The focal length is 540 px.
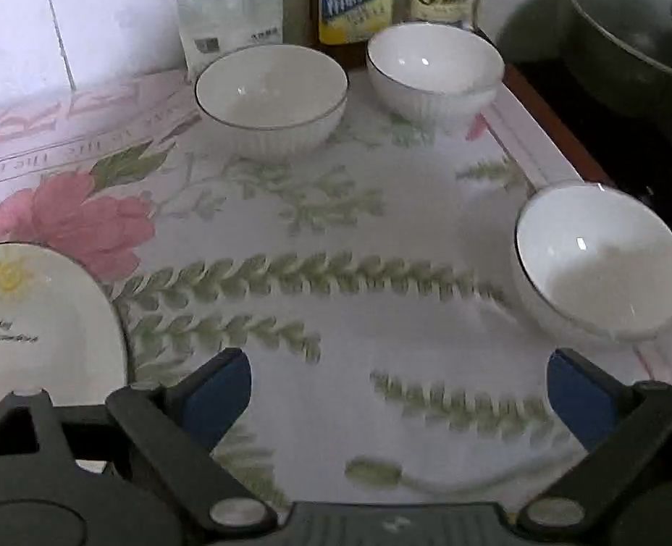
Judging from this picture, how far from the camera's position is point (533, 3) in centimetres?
56.8

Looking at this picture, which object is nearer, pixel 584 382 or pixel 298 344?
pixel 584 382

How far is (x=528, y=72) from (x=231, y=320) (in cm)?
48.8

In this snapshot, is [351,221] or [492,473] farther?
[351,221]

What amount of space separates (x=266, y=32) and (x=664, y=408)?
0.484m

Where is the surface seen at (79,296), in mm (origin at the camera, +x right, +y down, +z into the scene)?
(-155, 16, 301)

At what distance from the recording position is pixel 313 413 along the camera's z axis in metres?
0.308

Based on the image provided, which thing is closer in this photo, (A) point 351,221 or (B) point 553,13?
(A) point 351,221

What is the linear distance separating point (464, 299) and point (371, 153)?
154 millimetres

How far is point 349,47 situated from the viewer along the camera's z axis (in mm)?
495

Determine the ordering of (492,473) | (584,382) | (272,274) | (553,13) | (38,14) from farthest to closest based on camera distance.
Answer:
(553,13), (38,14), (272,274), (492,473), (584,382)

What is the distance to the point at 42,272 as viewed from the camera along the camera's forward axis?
0.312 metres

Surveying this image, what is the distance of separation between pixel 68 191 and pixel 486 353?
35.0cm

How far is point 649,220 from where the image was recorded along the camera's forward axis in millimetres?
321

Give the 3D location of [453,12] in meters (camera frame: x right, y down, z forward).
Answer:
(0.113, -0.259, 0.488)

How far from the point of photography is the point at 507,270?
368mm

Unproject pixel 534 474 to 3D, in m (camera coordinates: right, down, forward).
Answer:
(0.111, 0.119, 0.285)

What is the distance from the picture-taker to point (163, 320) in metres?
0.344

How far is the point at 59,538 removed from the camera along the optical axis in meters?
0.055

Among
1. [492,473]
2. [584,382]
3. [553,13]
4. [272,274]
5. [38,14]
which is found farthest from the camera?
[553,13]

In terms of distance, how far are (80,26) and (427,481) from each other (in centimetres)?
50.0

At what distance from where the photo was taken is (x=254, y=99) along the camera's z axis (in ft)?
1.435

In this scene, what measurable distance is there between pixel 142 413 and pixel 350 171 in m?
0.356
